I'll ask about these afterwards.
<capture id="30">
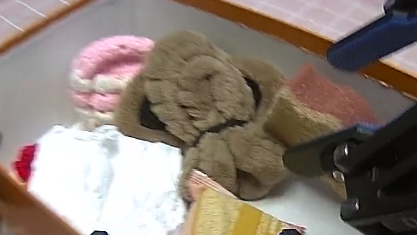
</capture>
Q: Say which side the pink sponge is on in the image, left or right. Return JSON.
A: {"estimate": "left"}
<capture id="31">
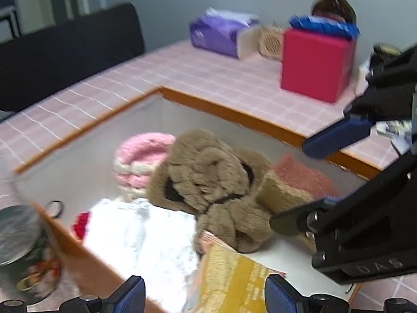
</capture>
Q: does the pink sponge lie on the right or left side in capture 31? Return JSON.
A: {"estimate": "left"}
